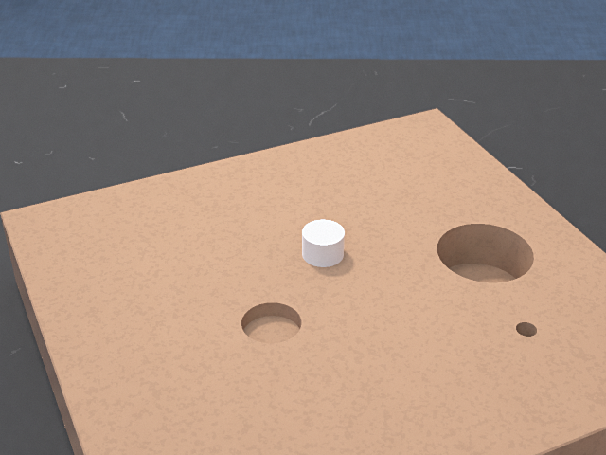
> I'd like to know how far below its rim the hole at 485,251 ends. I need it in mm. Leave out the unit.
19
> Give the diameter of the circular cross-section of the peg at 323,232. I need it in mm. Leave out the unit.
14
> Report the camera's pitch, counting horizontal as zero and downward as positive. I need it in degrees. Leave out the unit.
37
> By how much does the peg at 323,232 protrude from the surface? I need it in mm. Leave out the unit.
10
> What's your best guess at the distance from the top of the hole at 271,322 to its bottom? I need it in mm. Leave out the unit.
6
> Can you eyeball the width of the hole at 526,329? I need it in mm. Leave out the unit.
7
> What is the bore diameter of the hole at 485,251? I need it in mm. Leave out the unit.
34
